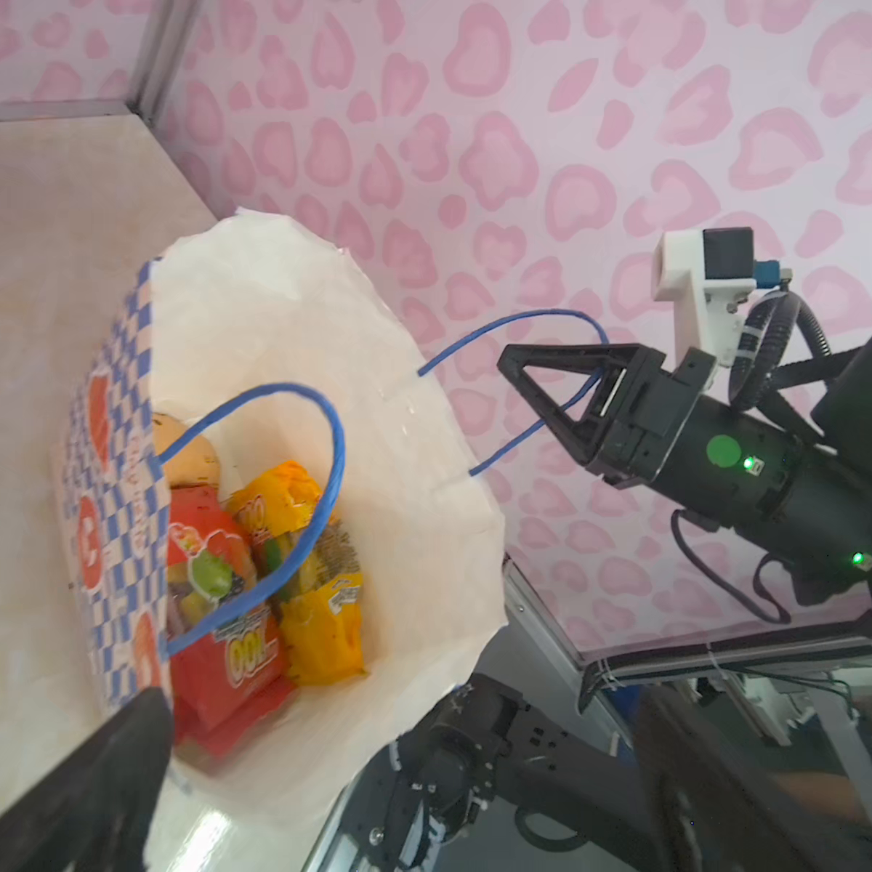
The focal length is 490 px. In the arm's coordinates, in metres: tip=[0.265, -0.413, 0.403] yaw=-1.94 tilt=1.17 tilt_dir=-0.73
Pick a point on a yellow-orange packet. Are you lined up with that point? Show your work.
Yellow-orange packet: pixel (275, 506)
Going straight down, the gripper lands at: (36, 762)
Gap right in the image ≈ 0.099 m
Gap up in the image ≈ 0.172 m
Image right, in the arm's axes = (cos(yaw), sin(yaw)) = (cos(-1.94), sin(-1.94)) = (-0.361, -0.933)
Image up, in the arm's axes = (-sin(yaw), cos(yaw)) = (0.933, -0.361)
Move = gap right × image right + gap up × image up = 0.099 × (-0.361, -0.933) + 0.172 × (0.933, -0.361) = (0.125, -0.154) m
Target = tip + move = (0.265, -0.413) + (0.125, -0.154) = (0.390, -0.567) m
Length of the move = √(0.125² + (-0.154)²) = 0.198 m
Lined up (within 0.02 m)? 0.198 ≥ 0.02, so no
